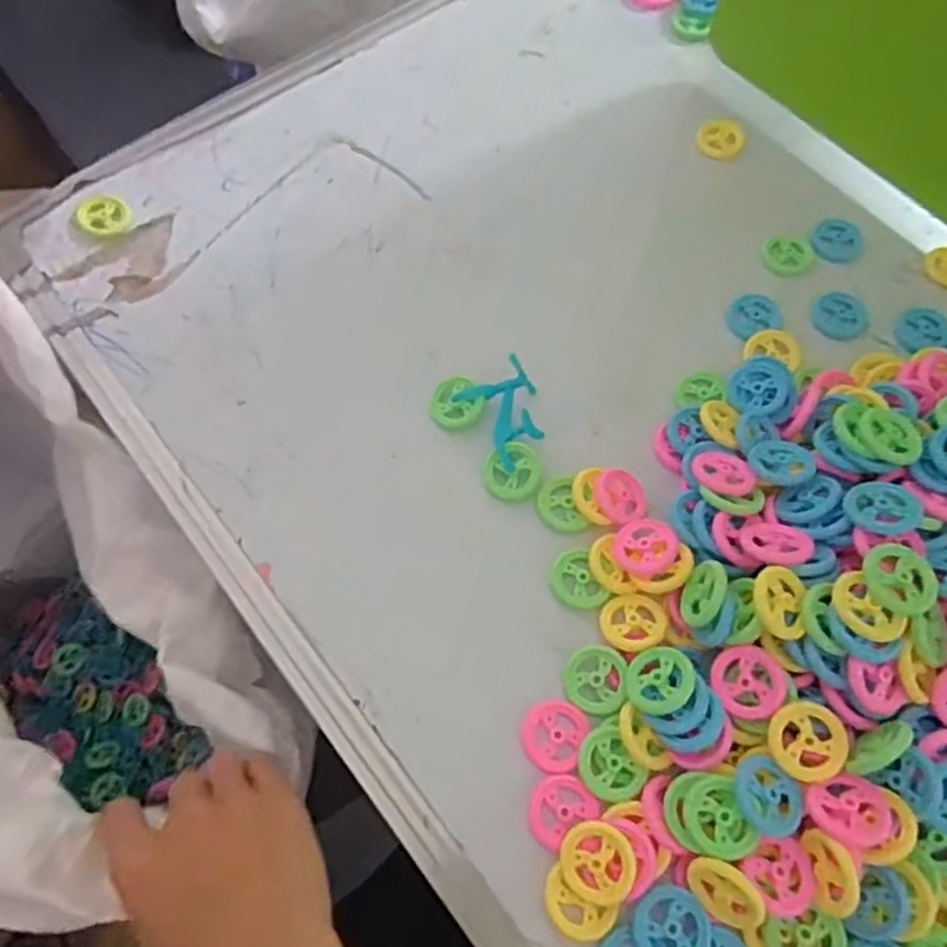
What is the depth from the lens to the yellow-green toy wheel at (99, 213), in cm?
44.1
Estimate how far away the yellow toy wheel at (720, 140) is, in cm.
46.8
